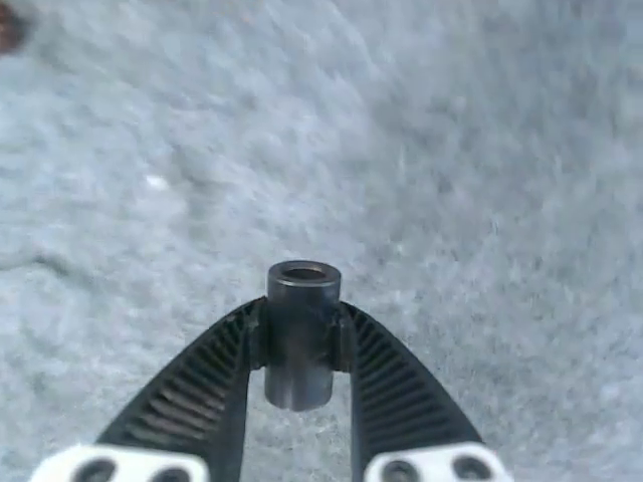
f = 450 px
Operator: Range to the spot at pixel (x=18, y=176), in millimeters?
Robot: 170 mm
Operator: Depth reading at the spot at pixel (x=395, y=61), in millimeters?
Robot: 166 mm
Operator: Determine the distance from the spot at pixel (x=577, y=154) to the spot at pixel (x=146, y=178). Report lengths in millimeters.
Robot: 166 mm
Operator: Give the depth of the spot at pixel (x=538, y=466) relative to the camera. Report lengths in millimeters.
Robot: 210 mm
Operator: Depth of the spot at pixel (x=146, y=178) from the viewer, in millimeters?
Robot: 173 mm
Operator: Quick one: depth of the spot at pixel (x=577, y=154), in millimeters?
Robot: 177 mm
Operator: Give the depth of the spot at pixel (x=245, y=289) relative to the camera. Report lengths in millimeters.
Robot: 185 mm
